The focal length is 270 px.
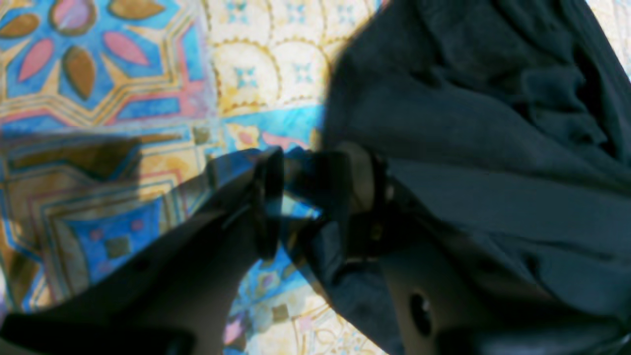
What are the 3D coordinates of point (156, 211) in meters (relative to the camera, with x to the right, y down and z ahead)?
(-0.069, 0.013, 0.111)

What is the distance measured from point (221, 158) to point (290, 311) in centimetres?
8.4

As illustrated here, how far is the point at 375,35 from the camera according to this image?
14.5 cm

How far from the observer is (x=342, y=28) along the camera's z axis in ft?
0.47

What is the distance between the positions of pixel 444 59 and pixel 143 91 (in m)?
0.16

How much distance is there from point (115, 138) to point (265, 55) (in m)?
0.07

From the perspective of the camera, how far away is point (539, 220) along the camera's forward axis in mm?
190

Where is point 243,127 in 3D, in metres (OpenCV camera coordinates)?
(-0.036, -0.024, 0.124)

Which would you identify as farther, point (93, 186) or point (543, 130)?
point (543, 130)

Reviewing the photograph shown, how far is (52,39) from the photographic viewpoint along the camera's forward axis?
9.6cm

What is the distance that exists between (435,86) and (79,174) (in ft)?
0.58

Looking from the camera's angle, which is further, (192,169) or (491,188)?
(491,188)

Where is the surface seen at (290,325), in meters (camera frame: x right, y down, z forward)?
(-0.016, 0.074, 0.136)

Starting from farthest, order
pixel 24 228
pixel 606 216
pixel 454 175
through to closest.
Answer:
1. pixel 606 216
2. pixel 454 175
3. pixel 24 228

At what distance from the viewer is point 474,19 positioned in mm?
172

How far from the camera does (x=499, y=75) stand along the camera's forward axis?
17.8 centimetres

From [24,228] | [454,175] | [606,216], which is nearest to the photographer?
[24,228]

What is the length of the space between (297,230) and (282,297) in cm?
3.6

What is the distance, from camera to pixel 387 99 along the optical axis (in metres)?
0.15

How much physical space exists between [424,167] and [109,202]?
15.4 cm

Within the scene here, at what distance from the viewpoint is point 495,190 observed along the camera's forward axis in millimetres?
175

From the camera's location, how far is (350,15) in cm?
14.4
